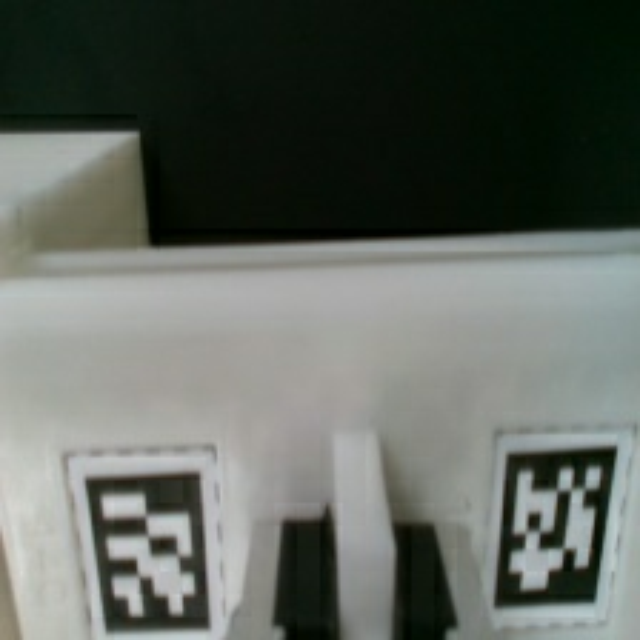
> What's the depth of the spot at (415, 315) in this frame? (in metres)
0.070 m
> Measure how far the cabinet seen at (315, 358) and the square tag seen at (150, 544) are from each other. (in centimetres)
3.4 cm
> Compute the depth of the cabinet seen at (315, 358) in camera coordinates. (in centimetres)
7.1 cm
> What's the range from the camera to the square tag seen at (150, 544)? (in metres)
0.077 m
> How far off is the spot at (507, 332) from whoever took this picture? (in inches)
2.8 in
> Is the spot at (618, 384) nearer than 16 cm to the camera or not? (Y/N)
Y
